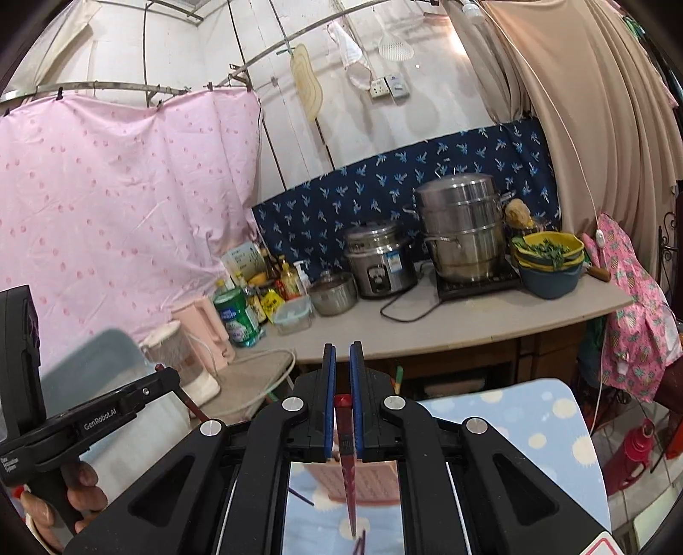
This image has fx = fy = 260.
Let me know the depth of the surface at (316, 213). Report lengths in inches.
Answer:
about 48.2 in
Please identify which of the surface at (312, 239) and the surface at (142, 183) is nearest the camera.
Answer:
the surface at (142, 183)
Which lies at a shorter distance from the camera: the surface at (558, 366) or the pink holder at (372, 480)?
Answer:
the pink holder at (372, 480)
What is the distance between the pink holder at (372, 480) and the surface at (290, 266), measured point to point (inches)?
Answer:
about 40.3 in
